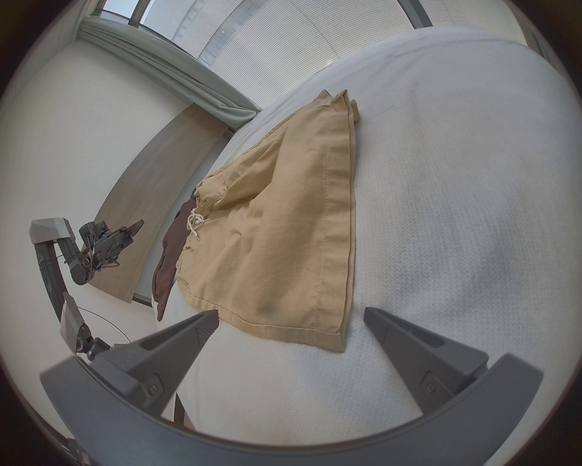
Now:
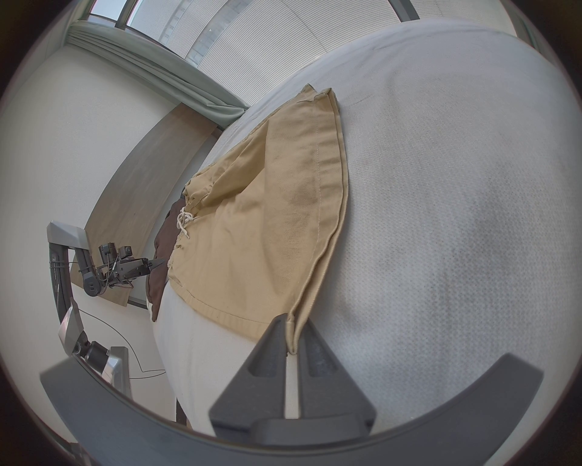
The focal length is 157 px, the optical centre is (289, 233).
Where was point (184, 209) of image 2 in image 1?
[194, 211]
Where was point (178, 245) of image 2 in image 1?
[188, 246]
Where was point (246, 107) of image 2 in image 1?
[258, 110]
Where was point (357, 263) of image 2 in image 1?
[382, 285]
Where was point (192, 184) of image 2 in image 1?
[204, 186]
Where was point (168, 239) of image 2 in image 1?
[176, 239]
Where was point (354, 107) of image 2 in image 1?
[375, 119]
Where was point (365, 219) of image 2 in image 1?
[391, 240]
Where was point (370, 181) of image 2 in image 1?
[396, 200]
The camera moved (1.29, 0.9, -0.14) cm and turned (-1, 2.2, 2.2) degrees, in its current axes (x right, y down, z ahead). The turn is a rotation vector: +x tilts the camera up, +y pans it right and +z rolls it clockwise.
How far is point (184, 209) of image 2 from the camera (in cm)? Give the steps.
Match in image 1: (194, 211)
Lens distortion: too large to triangulate
Estimated depth ≈ 38.6 cm
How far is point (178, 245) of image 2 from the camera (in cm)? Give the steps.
Match in image 1: (188, 246)
Lens distortion: too large to triangulate
Estimated depth ≈ 35.1 cm
